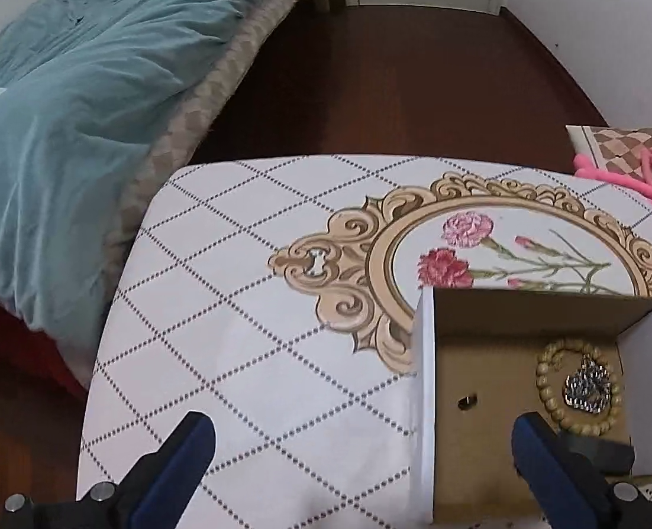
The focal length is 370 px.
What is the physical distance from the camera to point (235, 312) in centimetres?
27.0

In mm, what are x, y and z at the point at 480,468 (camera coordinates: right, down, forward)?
(96, 128, 188)

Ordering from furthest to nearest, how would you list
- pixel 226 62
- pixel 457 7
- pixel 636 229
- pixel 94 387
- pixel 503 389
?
pixel 457 7 > pixel 226 62 > pixel 636 229 > pixel 94 387 > pixel 503 389

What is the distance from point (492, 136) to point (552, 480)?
1.167 m

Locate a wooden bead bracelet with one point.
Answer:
(548,380)

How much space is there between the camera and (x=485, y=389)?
0.707 feet

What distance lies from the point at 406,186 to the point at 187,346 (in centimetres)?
23.1

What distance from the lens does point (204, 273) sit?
293 mm

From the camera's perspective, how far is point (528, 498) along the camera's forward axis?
171mm

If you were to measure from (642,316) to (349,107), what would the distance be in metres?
1.132

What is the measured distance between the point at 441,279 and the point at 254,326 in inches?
5.70

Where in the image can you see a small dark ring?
(468,401)

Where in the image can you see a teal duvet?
(34, 144)

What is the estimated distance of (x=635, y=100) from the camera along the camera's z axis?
0.750 metres

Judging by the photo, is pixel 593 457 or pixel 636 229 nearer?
pixel 593 457

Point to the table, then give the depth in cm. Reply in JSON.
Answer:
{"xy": [264, 357], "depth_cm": 24.8}

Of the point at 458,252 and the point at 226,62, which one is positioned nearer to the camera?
the point at 458,252

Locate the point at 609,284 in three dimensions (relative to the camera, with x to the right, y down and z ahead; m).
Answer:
(0.245, 0.009, 0.246)

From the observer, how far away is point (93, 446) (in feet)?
0.723

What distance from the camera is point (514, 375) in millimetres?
217

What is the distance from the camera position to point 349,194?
1.054 feet
